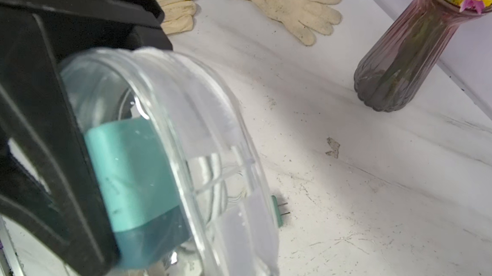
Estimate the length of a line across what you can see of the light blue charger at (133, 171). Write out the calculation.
Actual size ≈ 4.6 cm
Edge pixels: (120, 120), (156, 261)
Apparent size = √((156 − 120)² + (261 − 120)²) = 146 px
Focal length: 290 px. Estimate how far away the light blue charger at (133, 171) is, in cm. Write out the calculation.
Distance = focal length × actual size ÷ apparent size = 290 × 4.6 ÷ 146 = 9.1 cm
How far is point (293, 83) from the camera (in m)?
0.498
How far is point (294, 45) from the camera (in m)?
0.527
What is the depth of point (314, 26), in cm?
54.3
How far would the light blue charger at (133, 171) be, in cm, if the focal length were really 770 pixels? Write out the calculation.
Distance = focal length × actual size ÷ apparent size = 770 × 4.6 ÷ 146 = 24.3 cm
